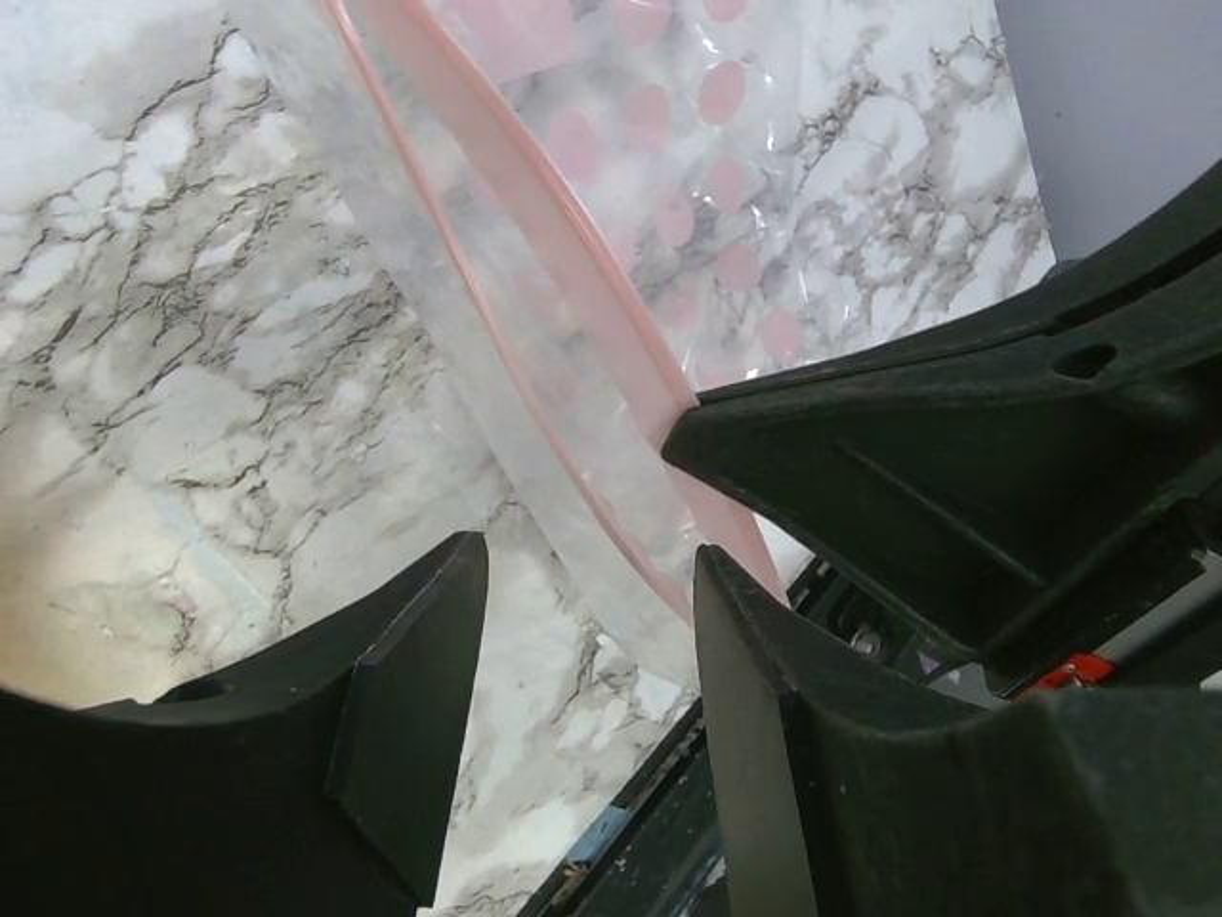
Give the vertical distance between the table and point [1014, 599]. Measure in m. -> Its height is 0.214 meters.
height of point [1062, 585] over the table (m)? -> Its height is 0.224 meters.
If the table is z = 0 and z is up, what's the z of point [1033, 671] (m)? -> Its height is 0.220 meters.
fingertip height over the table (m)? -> I'd estimate 0.162 meters.
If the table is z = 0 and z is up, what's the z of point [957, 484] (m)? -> It's 0.206 meters up.
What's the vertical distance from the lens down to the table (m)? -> The camera is at 0.283 meters.
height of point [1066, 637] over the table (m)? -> It's 0.225 meters up.
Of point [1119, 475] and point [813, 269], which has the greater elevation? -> It's point [1119, 475].
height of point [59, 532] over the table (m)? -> It's 0.000 meters up.
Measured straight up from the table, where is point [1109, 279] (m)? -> Its height is 0.224 meters.
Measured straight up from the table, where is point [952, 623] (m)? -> It's 0.203 meters up.
